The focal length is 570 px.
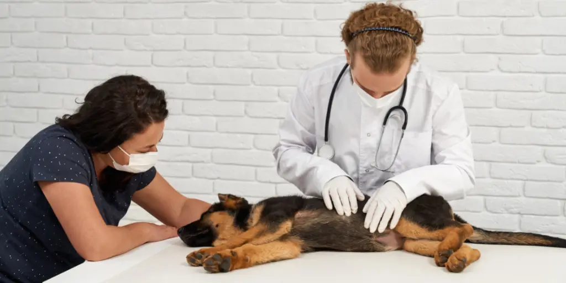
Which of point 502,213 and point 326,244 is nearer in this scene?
point 326,244

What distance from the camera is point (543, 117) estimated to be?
2.97m

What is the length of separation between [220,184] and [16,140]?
1363 millimetres

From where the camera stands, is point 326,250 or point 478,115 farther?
point 478,115

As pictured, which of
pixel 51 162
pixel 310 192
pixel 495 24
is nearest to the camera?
pixel 51 162

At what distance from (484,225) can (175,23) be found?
6.84 ft

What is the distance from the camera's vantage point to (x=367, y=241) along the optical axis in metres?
1.79

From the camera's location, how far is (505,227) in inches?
121

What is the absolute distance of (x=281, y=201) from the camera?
188 centimetres

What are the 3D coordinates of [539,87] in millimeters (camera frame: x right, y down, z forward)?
(1327, -278, 2955)

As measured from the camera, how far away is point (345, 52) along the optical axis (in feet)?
6.04

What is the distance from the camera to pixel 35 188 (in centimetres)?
176

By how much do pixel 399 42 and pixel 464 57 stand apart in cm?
152

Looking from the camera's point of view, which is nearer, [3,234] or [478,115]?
[3,234]

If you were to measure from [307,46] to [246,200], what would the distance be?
1.40 metres

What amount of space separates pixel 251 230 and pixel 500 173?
1.79 m

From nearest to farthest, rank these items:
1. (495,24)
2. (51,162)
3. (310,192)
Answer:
(51,162) → (310,192) → (495,24)

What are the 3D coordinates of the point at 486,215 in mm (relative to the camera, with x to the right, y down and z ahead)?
(1101, 402, 3092)

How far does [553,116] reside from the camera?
2.96m

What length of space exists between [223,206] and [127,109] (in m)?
0.48

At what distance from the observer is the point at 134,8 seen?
3.40 meters

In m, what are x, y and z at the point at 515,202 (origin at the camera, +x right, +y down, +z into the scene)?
(1.24, 0.32, 3.04)

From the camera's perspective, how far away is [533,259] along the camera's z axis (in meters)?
1.67
